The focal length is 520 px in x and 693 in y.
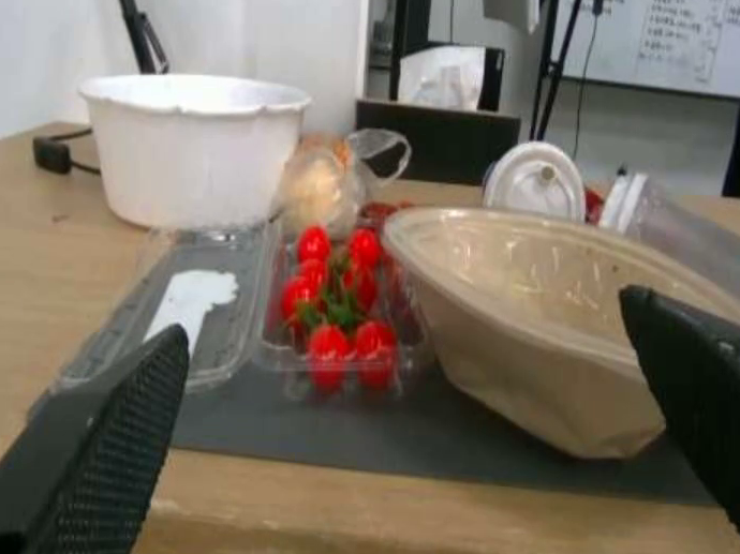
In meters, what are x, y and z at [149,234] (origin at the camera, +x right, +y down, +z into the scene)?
(-0.199, -0.028, 0.469)

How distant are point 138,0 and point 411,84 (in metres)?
0.427

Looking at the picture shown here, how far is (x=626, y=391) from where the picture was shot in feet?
0.732

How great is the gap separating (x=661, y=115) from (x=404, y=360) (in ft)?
10.261

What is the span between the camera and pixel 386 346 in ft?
0.976

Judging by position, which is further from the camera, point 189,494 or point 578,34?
point 578,34

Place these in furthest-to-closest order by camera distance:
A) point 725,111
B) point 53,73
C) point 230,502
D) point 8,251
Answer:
point 725,111 > point 53,73 > point 8,251 > point 230,502

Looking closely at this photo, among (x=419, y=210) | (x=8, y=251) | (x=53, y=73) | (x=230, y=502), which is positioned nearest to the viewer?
(x=230, y=502)

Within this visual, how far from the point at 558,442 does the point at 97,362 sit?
0.832ft

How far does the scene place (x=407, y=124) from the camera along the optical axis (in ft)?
2.377

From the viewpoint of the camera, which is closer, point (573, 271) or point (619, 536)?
point (619, 536)

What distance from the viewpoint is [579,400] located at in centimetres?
24.1

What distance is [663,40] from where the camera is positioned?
250.9 centimetres

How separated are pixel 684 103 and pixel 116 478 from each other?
3371mm

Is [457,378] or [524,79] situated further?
[524,79]

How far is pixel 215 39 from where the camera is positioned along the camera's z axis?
2.634 feet

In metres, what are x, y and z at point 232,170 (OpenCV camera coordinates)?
(-0.124, -0.071, 0.473)

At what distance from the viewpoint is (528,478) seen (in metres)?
0.259

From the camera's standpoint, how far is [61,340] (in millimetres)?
318

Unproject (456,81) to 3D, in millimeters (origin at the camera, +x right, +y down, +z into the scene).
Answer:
(127, -210, 760)

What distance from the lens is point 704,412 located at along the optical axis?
9.3 cm

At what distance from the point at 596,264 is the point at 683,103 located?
3065 millimetres

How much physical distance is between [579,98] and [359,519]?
2.978m
